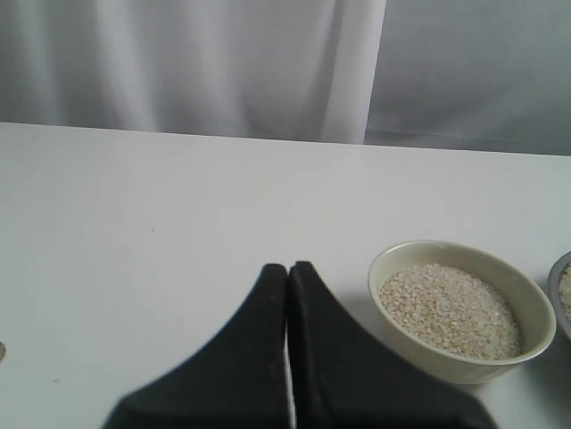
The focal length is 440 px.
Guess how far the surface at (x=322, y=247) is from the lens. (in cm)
Roughly 44.3 centimeters

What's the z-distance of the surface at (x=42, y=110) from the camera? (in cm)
Roughly 72.0 centimeters

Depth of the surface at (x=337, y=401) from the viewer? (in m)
Roughly 0.055 meters

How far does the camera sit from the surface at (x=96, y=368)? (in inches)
Roughly 12.7 inches

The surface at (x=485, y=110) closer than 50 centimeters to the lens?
No

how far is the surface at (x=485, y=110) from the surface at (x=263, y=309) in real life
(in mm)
Roughly 738 millimeters

